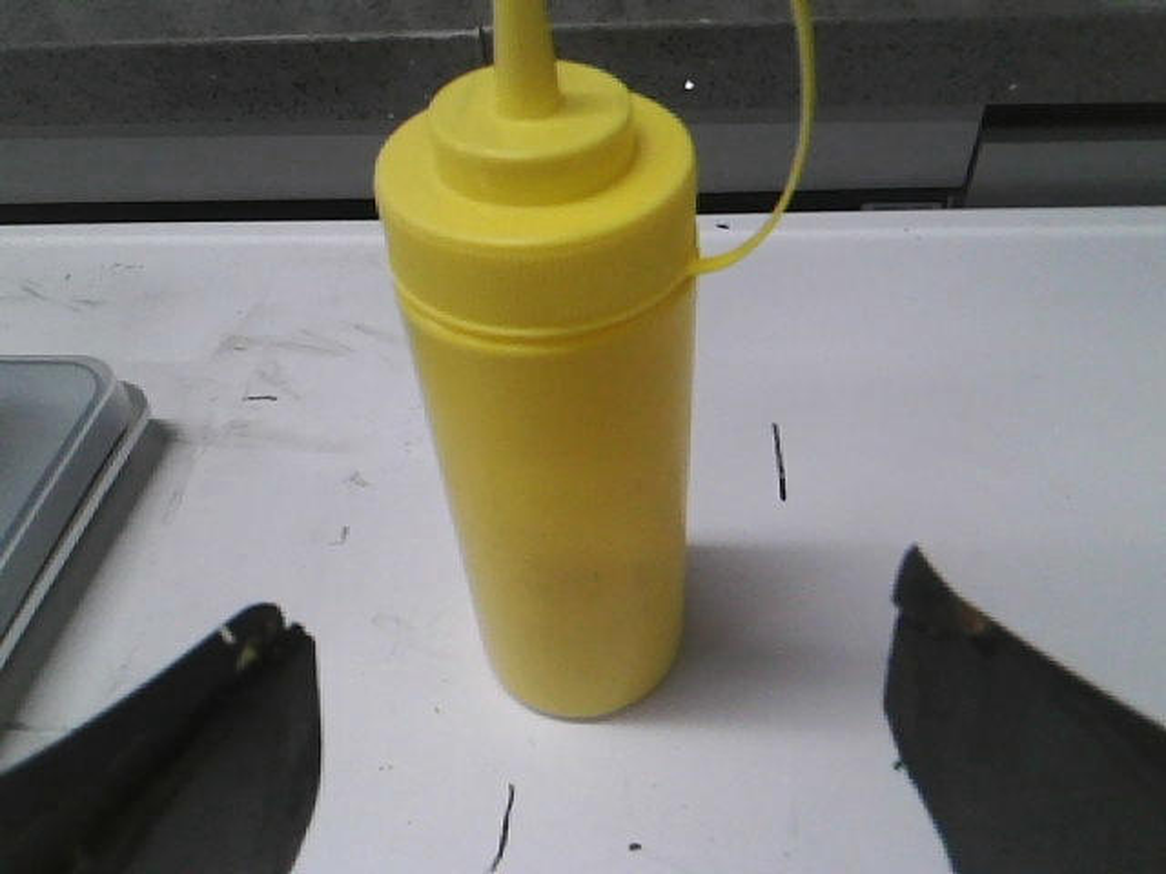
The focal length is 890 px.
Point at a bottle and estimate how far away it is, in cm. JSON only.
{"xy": [536, 195], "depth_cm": 15.2}
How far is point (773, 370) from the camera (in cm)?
36.1
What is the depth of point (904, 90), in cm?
38.6
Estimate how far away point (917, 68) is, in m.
0.380
